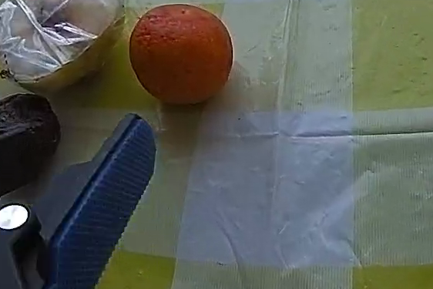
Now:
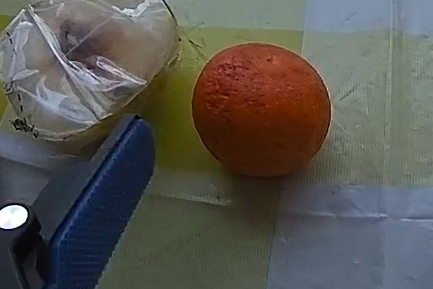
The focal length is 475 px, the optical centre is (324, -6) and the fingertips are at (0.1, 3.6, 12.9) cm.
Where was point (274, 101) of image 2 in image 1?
[182, 37]
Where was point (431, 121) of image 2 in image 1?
[321, 62]
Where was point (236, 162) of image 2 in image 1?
[159, 90]
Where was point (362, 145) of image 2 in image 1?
[264, 82]
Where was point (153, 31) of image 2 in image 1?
[104, 2]
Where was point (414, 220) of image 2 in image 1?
[302, 137]
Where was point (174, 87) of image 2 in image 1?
[120, 42]
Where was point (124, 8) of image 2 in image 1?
out of view
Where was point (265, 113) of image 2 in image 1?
[175, 45]
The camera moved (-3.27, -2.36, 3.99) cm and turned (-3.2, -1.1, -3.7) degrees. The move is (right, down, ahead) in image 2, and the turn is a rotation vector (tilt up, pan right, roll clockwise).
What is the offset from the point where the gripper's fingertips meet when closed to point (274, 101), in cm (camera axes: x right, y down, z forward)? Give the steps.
Match in image 1: (182, 37)
Lens distortion: small
With the camera's turn undone = (182, 37) rotated by (3.2, 1.1, 3.7) degrees = (191, 1)
Shift in y = 1 − 101 = -100 px
Pixels from centre = 1 − (-6) = 7 px
Depth = (focal length × move down − pixels from centre × move ahead) / shift = (475 × (-2.36) − 7 × 3.99) / (-100) = (-1121 − 27.93) / (-100) = -1148.93 / (-100) = 11.5 cm
Right of the camera = (x − centre x) × depth / focal length = (274 − 324) × 11.5 / 475 = -1.2 cm
Down from the camera = (y − centre y) × depth / focal length = (101 − (-6)) × 11.5 / 475 = 2.6 cm
Offset = (right, down, depth) − fingertips = (-1.2, 2.6, 11.5) − (0.1, 3.6, 12.9) = (-1.3, -1.0, -1.4) cm
Is that point where the fingertips would close? maybe
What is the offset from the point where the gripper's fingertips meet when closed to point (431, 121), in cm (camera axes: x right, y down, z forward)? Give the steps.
Match in image 1: (321, 62)
Lens distortion: small
With the camera's turn undone = (321, 62) rotated by (3.2, 1.1, 3.7) degrees = (327, 35)
Shift in x = 327 − 431 = -104 px
Pixels from centre = 327 − 324 = 3 px
Depth = (focal length × move right − pixels from centre × move ahead) / shift = (475 × (-3.27) − 3 × 3.99) / (-104) = (-1553.25 − 11.97) / (-104) = -1565.22 / (-104) = 15.1 cm
Right of the camera ≈ 3.5 cm
Down from the camera ≈ 4.2 cm
Offset = (right, down, depth) − fingertips = (3.5, 4.2, 15.1) − (0.1, 3.6, 12.9) = (3.4, 0.6, 2.2) cm
Is that point where the fingertips would close? no
